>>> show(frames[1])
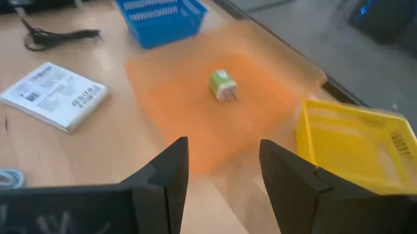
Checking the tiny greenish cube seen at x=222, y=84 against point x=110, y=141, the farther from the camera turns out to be the tiny greenish cube seen at x=222, y=84.
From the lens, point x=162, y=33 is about 40.0cm away.
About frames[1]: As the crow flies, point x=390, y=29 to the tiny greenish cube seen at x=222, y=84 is 281.1cm.
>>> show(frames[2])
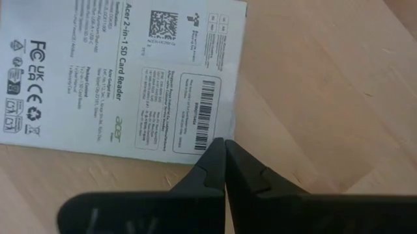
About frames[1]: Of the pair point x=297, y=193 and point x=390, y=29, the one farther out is point x=390, y=29.
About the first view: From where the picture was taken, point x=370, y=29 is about 235.0cm away.
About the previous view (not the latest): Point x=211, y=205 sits 25.6cm from the camera.
